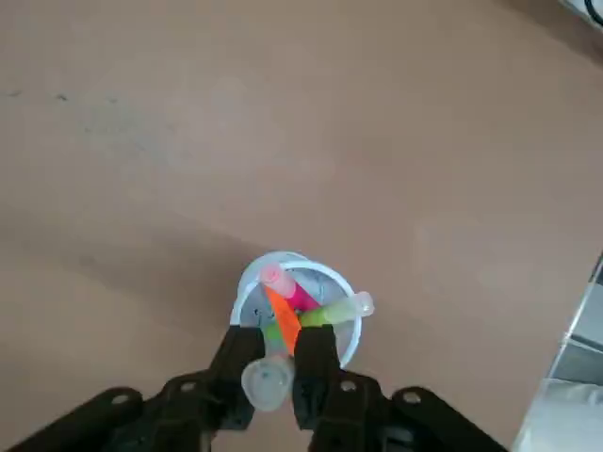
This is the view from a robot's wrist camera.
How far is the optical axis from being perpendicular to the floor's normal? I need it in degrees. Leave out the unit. 80
